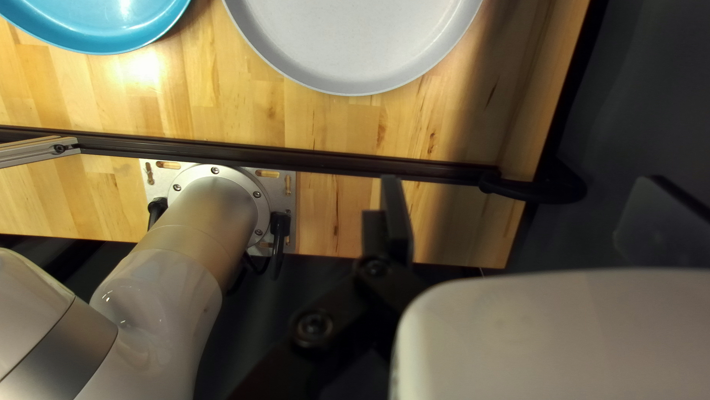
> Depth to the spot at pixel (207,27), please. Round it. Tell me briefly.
40 centimetres, roughly.
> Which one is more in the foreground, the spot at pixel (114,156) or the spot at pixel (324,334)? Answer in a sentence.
The nearer one is the spot at pixel (324,334).
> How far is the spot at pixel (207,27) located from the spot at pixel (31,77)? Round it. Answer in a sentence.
They're about 21 centimetres apart.
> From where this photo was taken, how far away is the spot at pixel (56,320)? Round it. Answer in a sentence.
The camera is 23 centimetres from the spot at pixel (56,320).
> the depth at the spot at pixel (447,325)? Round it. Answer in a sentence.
The camera is 7 centimetres from the spot at pixel (447,325).
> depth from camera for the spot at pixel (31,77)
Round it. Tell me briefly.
About 43 centimetres.
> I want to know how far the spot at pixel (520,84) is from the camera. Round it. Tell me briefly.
42 centimetres or so.
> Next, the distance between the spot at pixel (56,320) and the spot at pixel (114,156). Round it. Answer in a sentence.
My estimate is 29 centimetres.
